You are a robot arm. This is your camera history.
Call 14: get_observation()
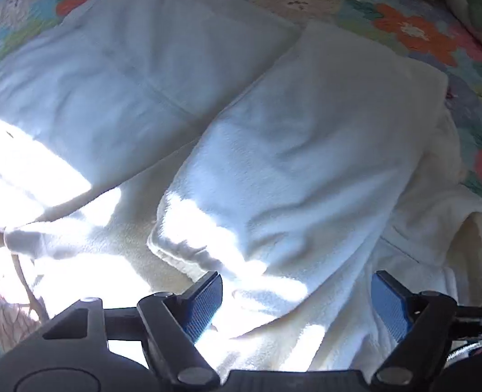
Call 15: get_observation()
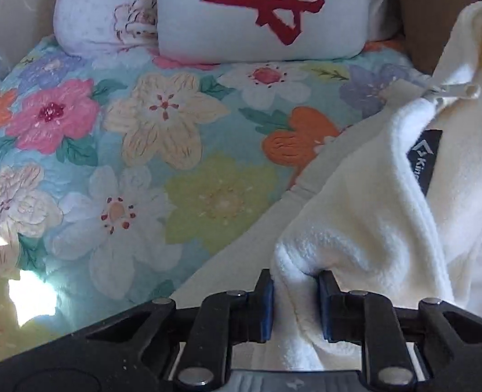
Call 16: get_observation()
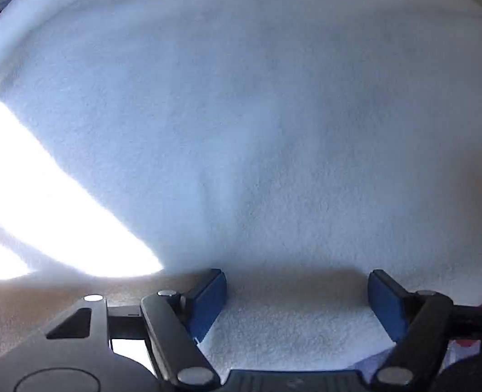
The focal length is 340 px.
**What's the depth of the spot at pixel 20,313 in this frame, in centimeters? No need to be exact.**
About 12 cm

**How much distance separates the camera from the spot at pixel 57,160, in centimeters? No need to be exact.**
About 15 cm

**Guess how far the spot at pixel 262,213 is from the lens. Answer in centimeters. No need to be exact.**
About 14 cm

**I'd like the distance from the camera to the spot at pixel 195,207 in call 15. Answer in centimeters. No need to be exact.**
About 34 cm

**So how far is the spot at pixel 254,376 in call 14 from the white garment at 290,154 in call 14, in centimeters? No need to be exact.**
About 27 cm

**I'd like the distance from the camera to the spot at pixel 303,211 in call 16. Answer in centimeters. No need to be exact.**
About 14 cm

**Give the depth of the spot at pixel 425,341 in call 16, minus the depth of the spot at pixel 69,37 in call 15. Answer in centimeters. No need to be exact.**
-44 cm

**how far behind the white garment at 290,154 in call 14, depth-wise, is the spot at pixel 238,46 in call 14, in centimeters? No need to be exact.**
About 11 cm

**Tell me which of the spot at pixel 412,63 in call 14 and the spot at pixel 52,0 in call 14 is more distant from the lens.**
The spot at pixel 52,0 in call 14

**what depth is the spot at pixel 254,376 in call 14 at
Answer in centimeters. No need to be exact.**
About 6 cm

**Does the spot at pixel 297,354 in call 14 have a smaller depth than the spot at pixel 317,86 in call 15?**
Yep

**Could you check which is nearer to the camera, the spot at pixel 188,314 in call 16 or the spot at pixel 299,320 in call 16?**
The spot at pixel 188,314 in call 16

